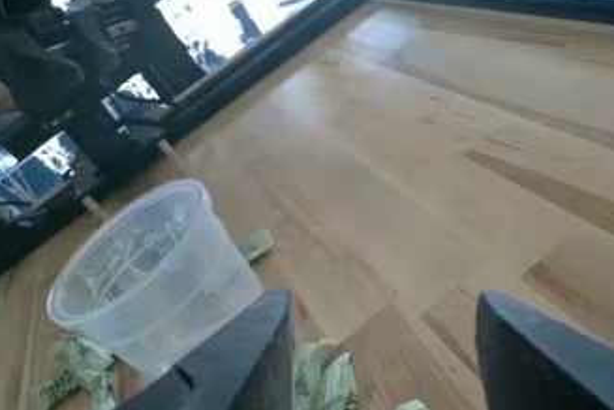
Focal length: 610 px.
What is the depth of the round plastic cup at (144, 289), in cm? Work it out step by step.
True span ≈ 8.2 cm
Edges: (86, 336), (222, 228)
Span in pixels = √((222 − 86)² + (336 − 228)²) = 174 px
Depth = focal length × true span / span in pixels = 610 × 8.2 / 174 = 28.7 cm
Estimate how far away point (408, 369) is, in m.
0.28
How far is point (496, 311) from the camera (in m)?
0.10
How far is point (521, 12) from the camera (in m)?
0.50
